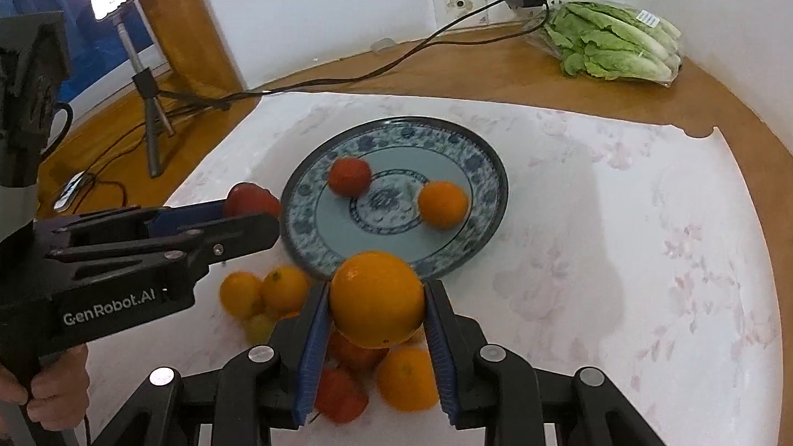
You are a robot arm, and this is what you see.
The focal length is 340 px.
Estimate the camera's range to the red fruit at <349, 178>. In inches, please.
About 9.9 inches
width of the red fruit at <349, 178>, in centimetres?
About 3.2 centimetres
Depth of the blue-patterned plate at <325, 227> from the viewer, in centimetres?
About 25.3 centimetres
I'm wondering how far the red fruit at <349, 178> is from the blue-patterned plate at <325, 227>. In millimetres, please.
About 42 millimetres
